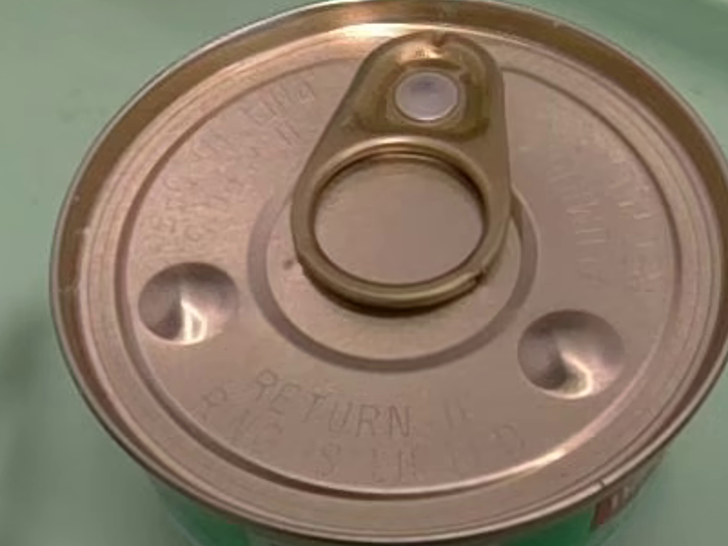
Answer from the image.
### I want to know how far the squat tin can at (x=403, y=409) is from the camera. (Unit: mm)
107 mm

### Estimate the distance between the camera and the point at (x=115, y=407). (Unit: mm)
108 mm

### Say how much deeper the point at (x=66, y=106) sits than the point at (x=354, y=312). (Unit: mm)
67 mm

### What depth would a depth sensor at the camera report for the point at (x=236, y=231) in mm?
121 mm

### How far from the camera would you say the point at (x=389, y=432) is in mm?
106 mm

